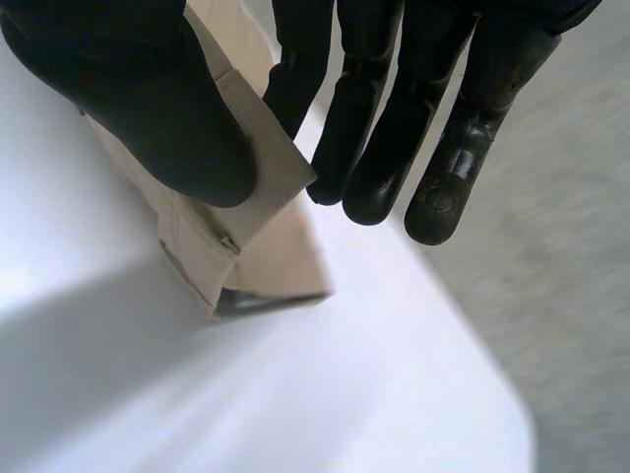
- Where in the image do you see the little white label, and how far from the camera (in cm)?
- I don't see a little white label.
